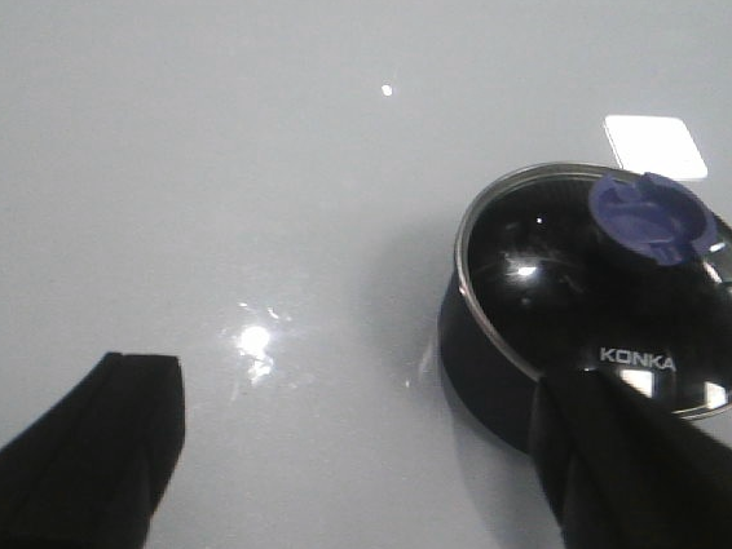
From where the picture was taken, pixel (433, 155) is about 52.1 centimetres away.
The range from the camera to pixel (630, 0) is 69.9 centimetres.
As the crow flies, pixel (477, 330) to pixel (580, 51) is 42.3 centimetres.
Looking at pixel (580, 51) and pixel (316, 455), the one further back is pixel (580, 51).
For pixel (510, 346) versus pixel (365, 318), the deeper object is pixel (365, 318).
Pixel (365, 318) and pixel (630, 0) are 52.2 centimetres apart.
